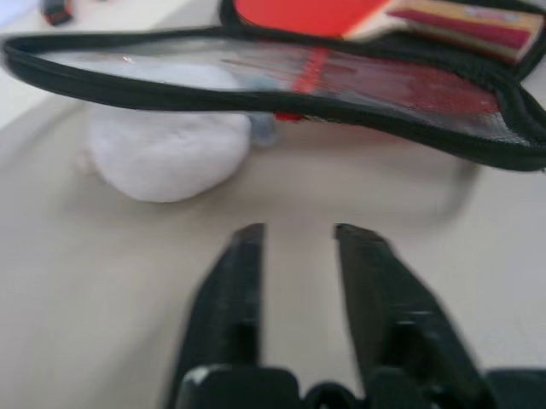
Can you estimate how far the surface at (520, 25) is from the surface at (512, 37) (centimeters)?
1.0 cm
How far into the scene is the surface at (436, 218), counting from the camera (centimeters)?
16.7 cm
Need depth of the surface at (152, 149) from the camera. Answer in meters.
0.161 m
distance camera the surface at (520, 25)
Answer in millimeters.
206 mm
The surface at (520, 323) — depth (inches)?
5.2 in
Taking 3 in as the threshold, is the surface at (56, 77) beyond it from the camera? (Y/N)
Y
